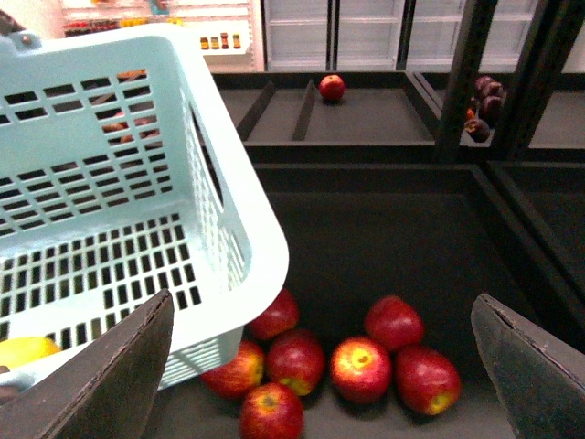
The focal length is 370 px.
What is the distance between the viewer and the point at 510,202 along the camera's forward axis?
0.729 m

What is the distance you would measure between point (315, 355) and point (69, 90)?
389 mm

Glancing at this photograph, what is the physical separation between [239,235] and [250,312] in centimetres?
5.8

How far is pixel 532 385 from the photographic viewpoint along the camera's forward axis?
0.252 feet

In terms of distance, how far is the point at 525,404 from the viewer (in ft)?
0.260

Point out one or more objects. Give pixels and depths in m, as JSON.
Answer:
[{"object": "basket", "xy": [228, 230], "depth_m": 0.239}]

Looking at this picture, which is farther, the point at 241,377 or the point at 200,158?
the point at 241,377

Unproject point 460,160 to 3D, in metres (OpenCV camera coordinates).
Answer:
(0.409, -0.155, 0.886)

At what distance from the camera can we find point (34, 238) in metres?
0.388

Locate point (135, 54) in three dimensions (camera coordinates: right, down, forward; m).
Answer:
(-0.132, -0.142, 0.302)

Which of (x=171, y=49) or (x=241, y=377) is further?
(x=241, y=377)

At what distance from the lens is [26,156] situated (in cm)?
32.9

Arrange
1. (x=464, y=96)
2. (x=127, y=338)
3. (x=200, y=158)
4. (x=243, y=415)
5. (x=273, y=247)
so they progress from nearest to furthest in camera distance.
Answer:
(x=127, y=338)
(x=273, y=247)
(x=200, y=158)
(x=243, y=415)
(x=464, y=96)

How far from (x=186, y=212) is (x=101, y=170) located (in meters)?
0.097

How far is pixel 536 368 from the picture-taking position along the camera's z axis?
7.6cm

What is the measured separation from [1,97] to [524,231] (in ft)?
2.492

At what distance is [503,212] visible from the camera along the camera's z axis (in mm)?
705

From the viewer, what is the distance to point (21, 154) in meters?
0.325
